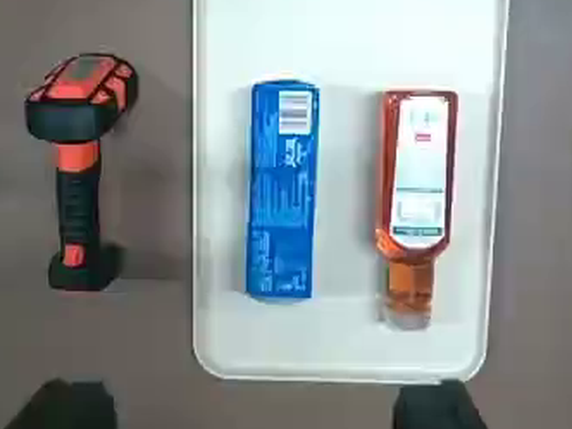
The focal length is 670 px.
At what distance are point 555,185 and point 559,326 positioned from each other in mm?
130

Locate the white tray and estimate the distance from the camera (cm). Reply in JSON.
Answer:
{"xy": [347, 347], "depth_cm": 61.6}

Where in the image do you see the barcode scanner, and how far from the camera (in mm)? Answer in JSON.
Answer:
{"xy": [81, 173], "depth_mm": 525}

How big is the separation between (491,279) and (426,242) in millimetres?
104

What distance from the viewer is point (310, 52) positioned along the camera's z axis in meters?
0.567

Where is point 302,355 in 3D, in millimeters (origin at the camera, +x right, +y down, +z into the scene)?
(15, 130, 620)

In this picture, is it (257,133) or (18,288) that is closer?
(257,133)

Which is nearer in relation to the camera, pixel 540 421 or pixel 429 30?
pixel 429 30

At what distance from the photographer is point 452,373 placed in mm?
614

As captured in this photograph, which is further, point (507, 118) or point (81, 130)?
point (507, 118)

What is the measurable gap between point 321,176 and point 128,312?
0.218m

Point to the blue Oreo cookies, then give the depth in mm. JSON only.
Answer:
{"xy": [285, 188], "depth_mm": 535}

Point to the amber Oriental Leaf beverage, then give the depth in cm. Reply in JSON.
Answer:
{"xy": [416, 198], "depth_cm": 52.7}

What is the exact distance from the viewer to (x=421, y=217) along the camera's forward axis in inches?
20.83

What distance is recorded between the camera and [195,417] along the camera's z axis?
63.5 centimetres

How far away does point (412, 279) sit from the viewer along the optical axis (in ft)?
1.824

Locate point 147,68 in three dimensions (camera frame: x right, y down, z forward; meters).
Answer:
(-0.121, -0.128, 0.578)

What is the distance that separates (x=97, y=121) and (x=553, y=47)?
0.382 meters

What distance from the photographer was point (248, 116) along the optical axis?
0.581 meters

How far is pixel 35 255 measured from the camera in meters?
0.615

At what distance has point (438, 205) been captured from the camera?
52.7 cm
